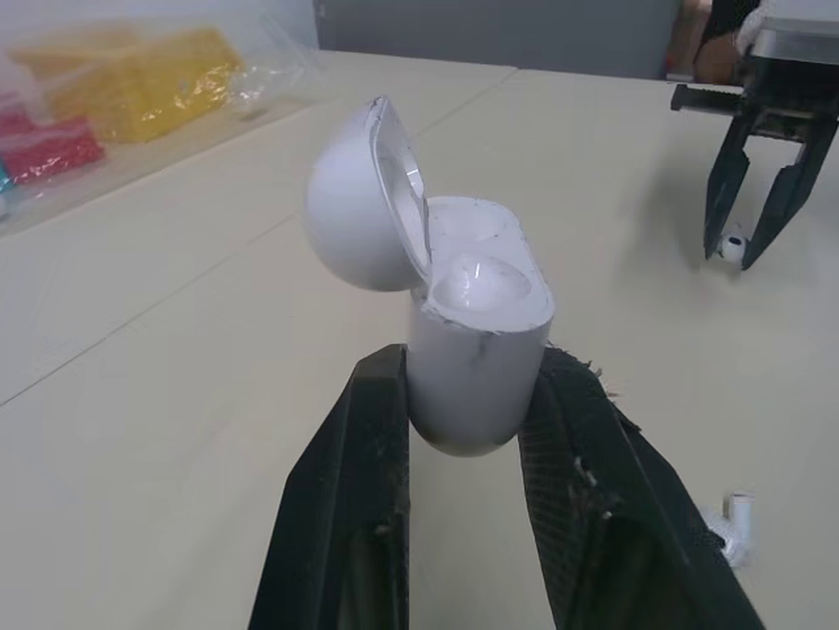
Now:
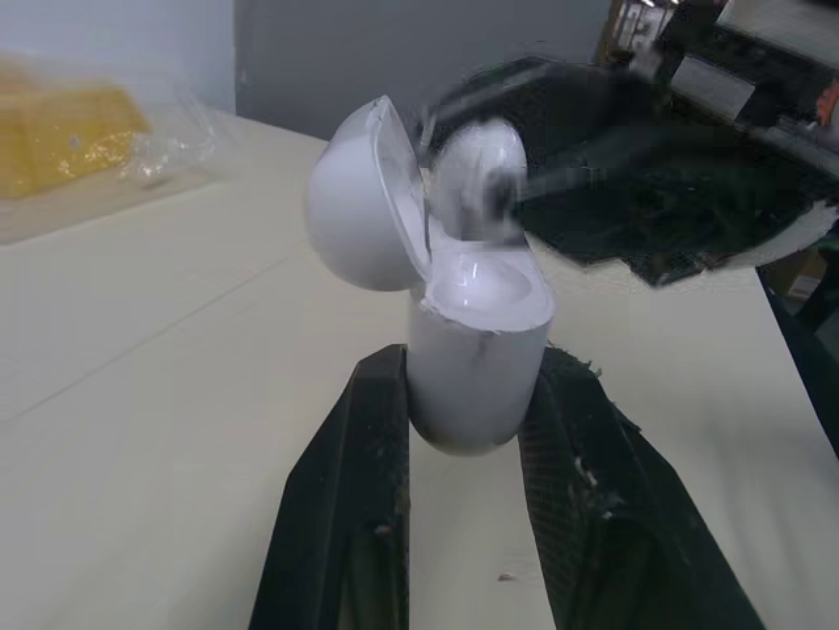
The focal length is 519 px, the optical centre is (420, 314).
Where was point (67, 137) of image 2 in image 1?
[176, 76]
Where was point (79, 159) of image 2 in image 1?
[189, 93]
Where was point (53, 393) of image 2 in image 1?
[193, 276]
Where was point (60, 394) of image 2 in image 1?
[199, 276]
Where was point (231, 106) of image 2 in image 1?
[314, 41]
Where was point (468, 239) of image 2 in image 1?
moved
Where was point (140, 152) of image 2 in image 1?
[239, 83]
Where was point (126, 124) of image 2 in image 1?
[223, 58]
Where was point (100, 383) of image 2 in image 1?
[228, 267]
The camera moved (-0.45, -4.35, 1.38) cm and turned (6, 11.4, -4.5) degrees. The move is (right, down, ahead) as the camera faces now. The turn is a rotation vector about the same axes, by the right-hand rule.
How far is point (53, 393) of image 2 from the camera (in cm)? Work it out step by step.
In image 1: (193, 276)
Lens distortion: small
Corrected for the turn = (193, 276) rotated by (-6, -11.4, 4.5) degrees = (60, 305)
Disparity in y = 305 - 393 = -88 px
Pixels from centre = 305 - 314 = -9 px
Depth = (focal length * move down - pixels from centre * move ahead) / disparity = (519 * (-4.35) - (-9) * 1.38) / (-88) = (-2257.65 - (-12.42)) / (-88) = -2245.23 / (-88) = 25.5 cm
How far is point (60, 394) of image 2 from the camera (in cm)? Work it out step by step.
In image 1: (199, 276)
Lens distortion: small
Corrected for the turn = (199, 276) rotated by (-6, -11.4, 4.5) degrees = (67, 306)
Disparity in y = 306 - 394 = -88 px
Pixels from centre = 306 - 314 = -8 px
Depth = (focal length * move down - pixels from centre * move ahead) / disparity = (519 * (-4.35) - (-8) * 1.38) / (-88) = (-2257.65 - (-11.04)) / (-88) = -2246.61 / (-88) = 25.5 cm
